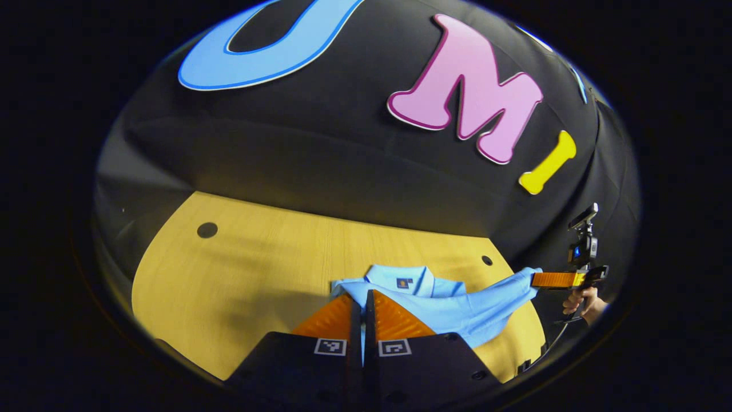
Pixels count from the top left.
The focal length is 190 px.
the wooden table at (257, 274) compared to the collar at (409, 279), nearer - The wooden table.
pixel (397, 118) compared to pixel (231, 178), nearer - Pixel (397, 118).
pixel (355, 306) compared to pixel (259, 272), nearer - Pixel (355, 306).
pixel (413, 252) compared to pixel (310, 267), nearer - Pixel (310, 267).
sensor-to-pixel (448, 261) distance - 47.7 cm.
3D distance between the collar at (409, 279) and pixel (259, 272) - 32.2 cm.
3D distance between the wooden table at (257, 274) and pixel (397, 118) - 41.0 cm.
